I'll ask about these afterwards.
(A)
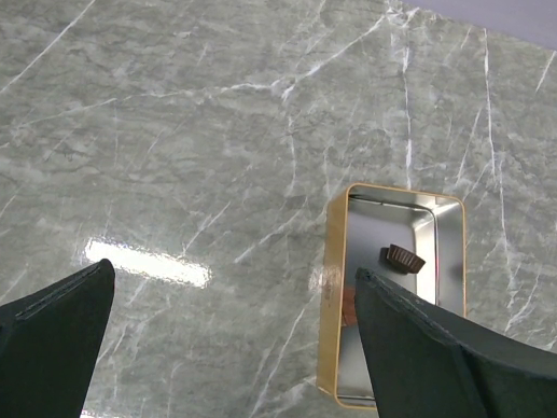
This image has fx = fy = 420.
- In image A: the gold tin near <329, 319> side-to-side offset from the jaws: 0.08 meters to the right.
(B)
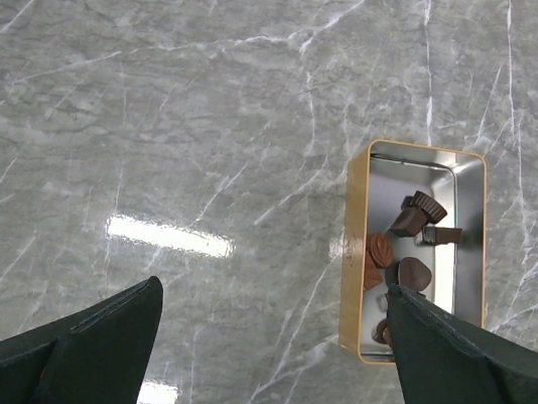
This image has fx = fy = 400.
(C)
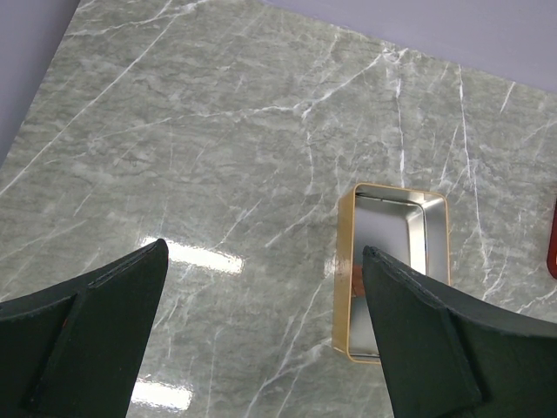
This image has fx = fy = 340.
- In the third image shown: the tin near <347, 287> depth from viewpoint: 0.37 meters.
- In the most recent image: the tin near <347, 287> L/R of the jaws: Right.
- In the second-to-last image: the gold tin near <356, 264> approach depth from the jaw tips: 0.12 meters.
